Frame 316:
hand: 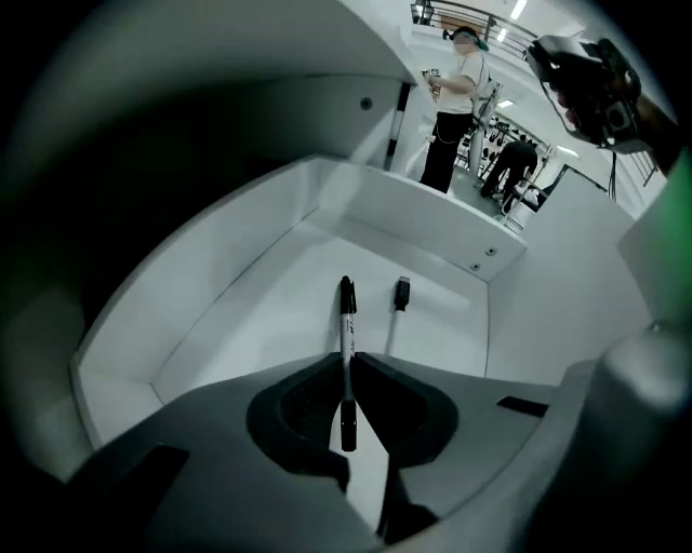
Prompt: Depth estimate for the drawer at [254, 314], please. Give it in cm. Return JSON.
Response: {"result_cm": 13.6}

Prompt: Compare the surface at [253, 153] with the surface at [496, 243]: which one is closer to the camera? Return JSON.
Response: {"result": "surface at [496, 243]"}

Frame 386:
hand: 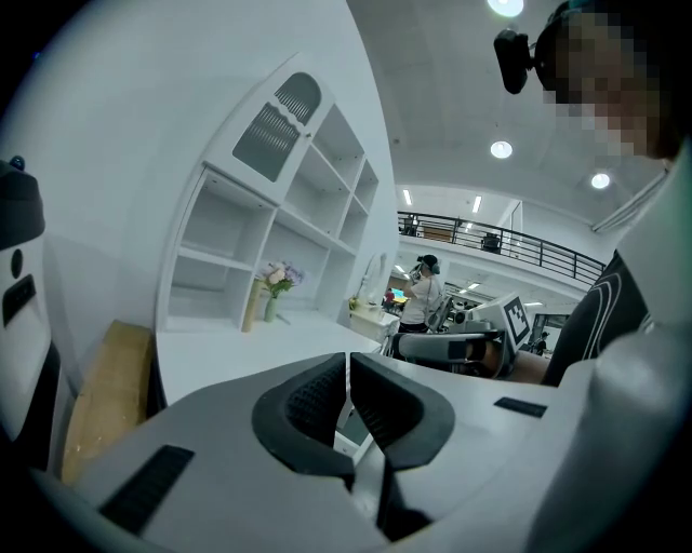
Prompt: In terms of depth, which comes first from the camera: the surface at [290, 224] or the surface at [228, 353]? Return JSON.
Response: {"result": "surface at [228, 353]"}

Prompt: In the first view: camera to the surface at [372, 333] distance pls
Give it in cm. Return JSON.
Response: {"result_cm": 14.0}

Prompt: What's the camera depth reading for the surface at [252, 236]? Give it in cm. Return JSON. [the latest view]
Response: {"result_cm": 62.5}

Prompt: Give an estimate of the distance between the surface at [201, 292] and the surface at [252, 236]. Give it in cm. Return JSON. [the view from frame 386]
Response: {"result_cm": 36.2}

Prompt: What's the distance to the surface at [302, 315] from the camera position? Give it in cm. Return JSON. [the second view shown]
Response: {"result_cm": 108.2}

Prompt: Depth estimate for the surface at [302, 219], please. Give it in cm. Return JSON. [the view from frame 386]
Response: {"result_cm": 70.7}

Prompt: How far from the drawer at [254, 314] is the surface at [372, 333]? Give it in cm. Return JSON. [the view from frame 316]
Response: {"result_cm": 10.8}

